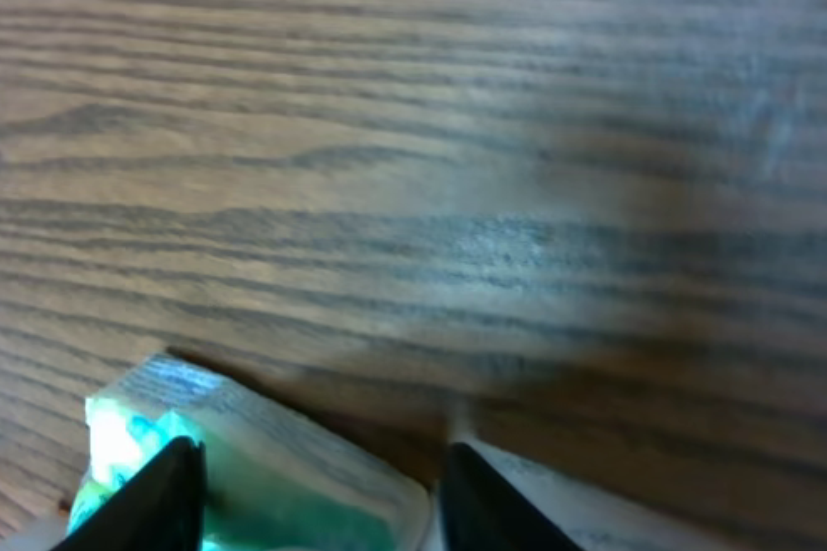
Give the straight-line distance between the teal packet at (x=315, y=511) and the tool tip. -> 1.0cm
